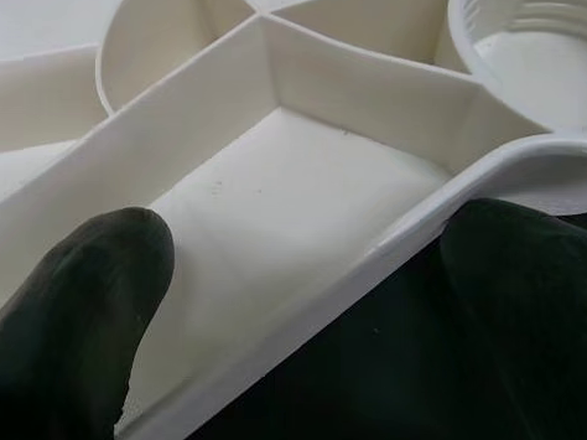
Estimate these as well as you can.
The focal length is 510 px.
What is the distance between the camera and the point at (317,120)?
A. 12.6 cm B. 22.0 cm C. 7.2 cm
A

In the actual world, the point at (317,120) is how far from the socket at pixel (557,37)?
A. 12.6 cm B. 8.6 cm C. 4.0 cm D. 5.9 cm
D

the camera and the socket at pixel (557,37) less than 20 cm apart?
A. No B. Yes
B

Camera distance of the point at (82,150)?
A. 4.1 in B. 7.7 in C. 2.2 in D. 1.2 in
A

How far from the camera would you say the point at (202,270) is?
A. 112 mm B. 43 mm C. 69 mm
A

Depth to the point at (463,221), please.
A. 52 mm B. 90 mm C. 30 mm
B

